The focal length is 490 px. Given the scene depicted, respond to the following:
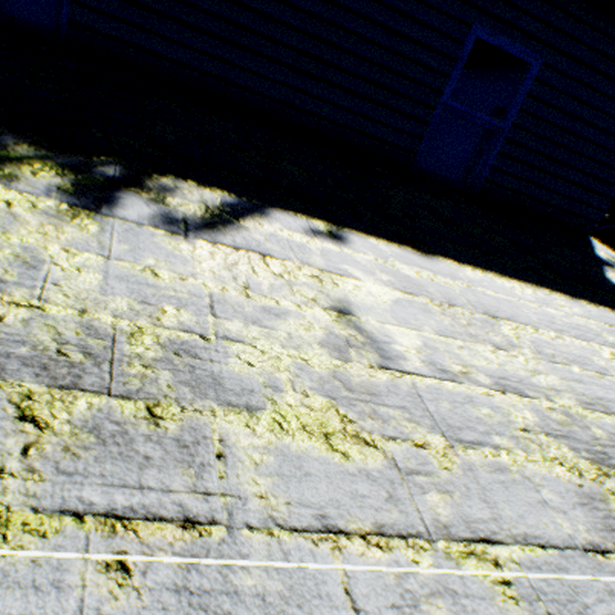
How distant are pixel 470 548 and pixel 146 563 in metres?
0.91

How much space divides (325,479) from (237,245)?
1.39 m

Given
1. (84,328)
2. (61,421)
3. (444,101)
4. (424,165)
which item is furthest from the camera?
(424,165)

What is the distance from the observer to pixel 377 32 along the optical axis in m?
5.60

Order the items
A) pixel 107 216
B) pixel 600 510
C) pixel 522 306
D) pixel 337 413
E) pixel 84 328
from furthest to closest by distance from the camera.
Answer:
1. pixel 522 306
2. pixel 107 216
3. pixel 600 510
4. pixel 337 413
5. pixel 84 328

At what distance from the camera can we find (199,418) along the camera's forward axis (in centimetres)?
132

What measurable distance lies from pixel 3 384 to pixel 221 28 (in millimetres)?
4900

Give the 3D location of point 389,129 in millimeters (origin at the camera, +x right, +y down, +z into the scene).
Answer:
(884, -2002, 6043)

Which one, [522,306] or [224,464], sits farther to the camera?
[522,306]

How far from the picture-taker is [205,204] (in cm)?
271

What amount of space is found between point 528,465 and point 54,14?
15124 millimetres

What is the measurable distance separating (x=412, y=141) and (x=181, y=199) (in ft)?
13.9

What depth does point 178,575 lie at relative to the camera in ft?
3.03

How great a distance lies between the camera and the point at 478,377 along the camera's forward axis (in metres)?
2.30

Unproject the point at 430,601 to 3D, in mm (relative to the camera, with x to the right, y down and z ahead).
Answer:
(290, 708, 1151)

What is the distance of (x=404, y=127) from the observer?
6097mm

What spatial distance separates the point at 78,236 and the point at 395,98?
4894 mm

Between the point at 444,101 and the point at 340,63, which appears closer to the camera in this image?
the point at 340,63

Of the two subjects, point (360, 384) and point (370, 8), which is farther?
point (370, 8)

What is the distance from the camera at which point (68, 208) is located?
2.02m

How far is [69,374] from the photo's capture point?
125 cm

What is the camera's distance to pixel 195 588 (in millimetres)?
919

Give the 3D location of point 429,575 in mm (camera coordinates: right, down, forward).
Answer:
(300, 679, 1216)
